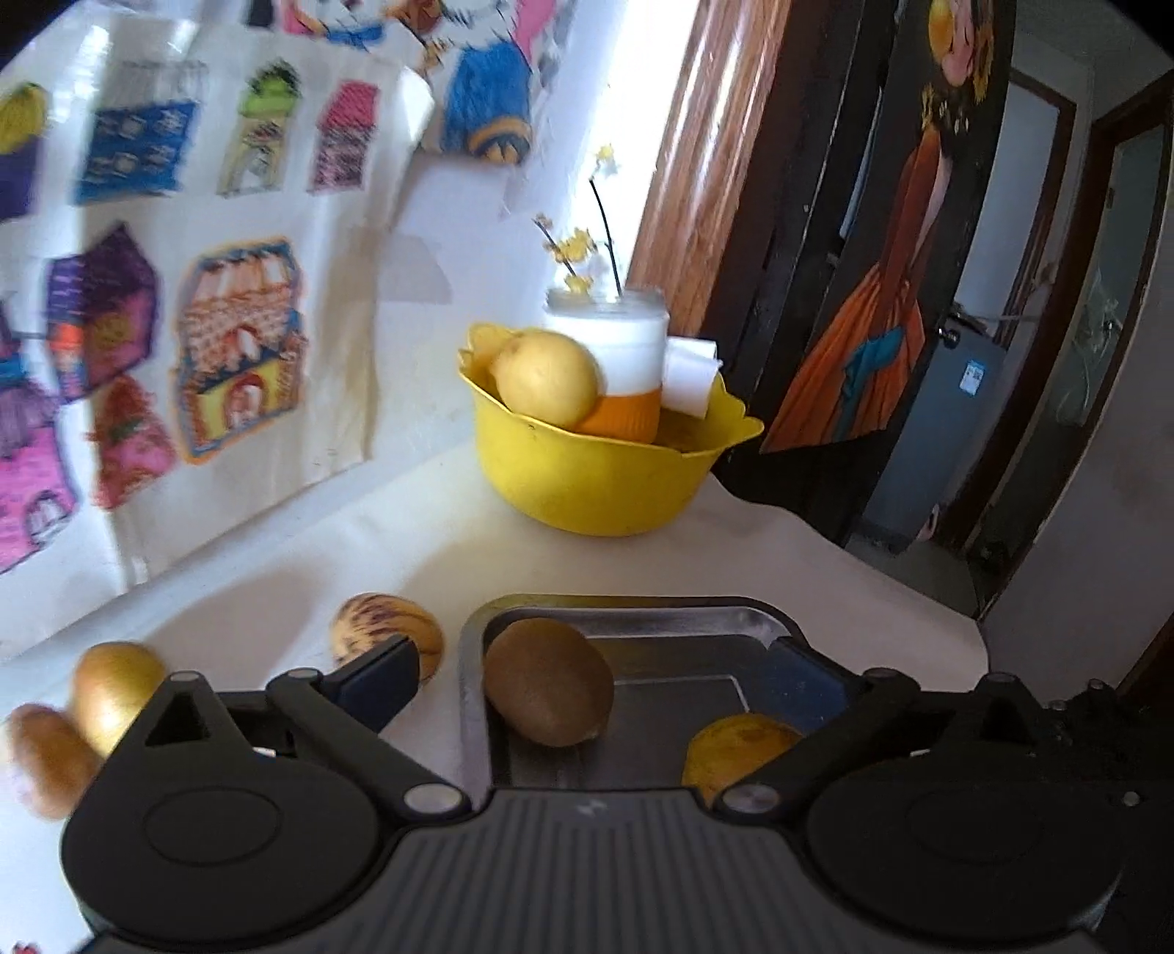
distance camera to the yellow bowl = 0.327 meters
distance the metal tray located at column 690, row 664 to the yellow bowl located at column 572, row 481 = 0.128 meters
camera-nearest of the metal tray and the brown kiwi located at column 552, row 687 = The brown kiwi
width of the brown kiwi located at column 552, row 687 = 0.063 meters
